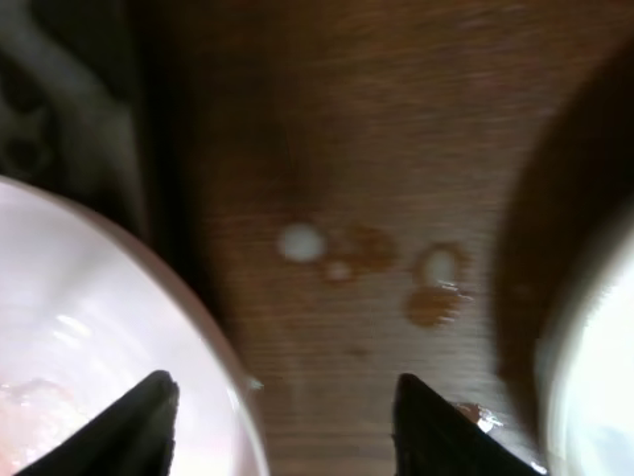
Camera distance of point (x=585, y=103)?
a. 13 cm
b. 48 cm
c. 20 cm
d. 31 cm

a.

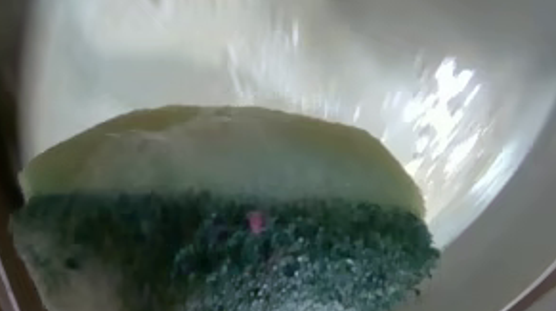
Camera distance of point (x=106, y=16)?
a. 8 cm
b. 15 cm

b.

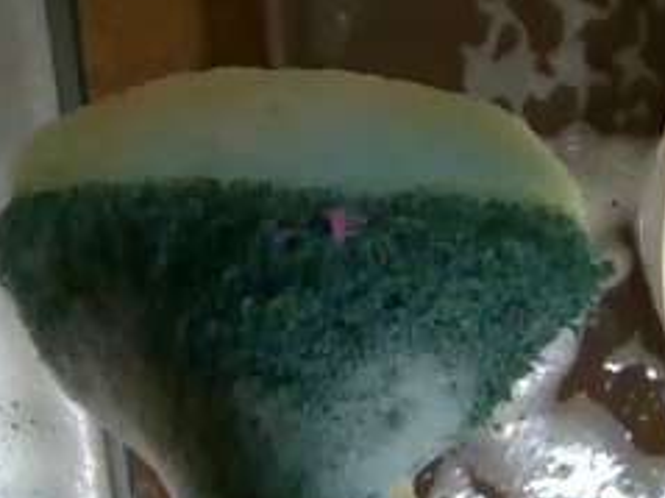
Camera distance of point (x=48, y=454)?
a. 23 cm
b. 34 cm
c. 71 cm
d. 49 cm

a.

